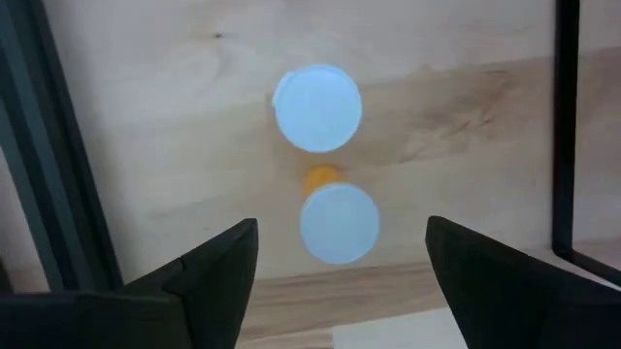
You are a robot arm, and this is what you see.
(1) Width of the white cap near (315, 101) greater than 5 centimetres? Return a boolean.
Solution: false
